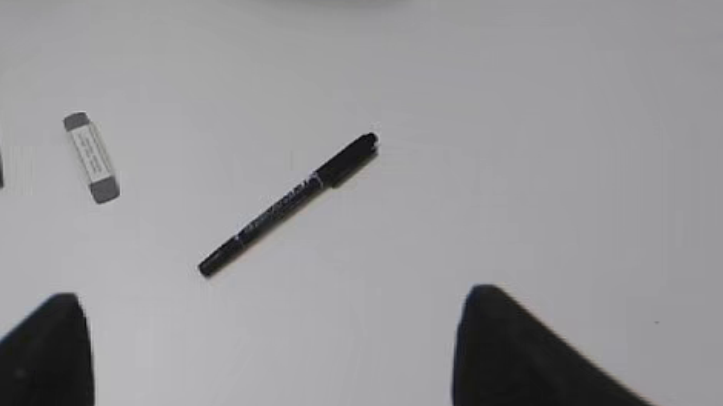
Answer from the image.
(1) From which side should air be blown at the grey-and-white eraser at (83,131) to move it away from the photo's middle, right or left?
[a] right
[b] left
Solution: a
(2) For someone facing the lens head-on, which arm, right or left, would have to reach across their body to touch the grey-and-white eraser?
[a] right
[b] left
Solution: b
